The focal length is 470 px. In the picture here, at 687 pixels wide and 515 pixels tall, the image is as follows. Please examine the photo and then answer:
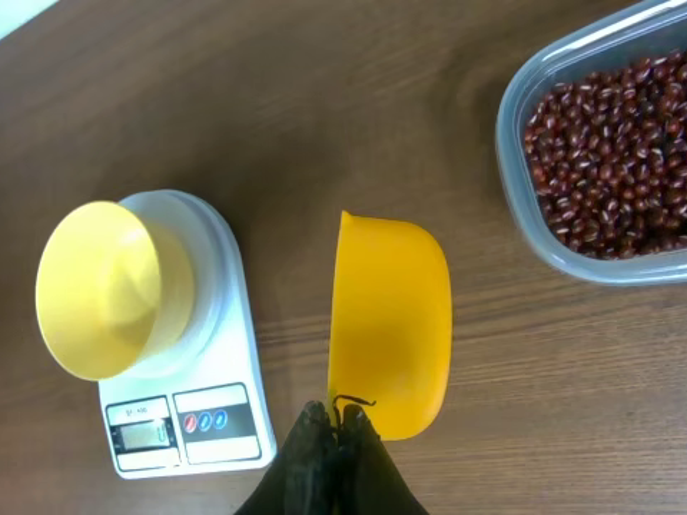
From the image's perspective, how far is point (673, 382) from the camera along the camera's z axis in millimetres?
248

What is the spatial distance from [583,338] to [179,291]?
0.25m

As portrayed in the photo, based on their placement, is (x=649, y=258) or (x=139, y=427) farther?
(x=139, y=427)

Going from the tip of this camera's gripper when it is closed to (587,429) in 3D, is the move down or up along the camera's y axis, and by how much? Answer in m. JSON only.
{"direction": "down", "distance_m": 0.063}

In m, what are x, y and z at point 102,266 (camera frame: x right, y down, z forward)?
(-0.189, 0.007, 0.360)

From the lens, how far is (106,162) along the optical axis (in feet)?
1.44

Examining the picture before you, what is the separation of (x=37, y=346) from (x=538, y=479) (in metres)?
0.46

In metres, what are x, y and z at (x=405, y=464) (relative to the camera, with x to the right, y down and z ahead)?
(0.040, 0.134, 0.300)

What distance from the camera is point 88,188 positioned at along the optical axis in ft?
1.46

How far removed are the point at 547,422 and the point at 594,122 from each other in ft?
0.55

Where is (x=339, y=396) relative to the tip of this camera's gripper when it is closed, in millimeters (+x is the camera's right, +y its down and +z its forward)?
(1, -4, 7)

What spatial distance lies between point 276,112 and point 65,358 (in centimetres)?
23.7

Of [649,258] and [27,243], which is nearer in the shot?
[649,258]

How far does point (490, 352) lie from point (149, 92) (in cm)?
36.8

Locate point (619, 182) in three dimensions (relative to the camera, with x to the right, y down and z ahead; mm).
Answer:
(134, -37, 226)

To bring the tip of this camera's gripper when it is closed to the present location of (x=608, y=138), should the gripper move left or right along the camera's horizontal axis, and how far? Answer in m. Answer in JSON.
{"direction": "right", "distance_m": 0.131}

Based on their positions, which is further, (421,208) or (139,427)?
(139,427)

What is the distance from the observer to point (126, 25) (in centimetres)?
44.6

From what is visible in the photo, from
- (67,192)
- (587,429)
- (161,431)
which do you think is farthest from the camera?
(67,192)

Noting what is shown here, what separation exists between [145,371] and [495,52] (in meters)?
0.34

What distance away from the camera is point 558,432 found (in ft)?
0.88

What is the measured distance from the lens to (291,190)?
13.92 inches

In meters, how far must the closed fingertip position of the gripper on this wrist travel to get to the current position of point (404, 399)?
0.02

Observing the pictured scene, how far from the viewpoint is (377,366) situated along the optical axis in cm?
10.4

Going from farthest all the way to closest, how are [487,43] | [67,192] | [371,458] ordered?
[67,192] → [487,43] → [371,458]

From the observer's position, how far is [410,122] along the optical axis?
32.1 centimetres

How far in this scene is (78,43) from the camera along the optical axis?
47.2 centimetres
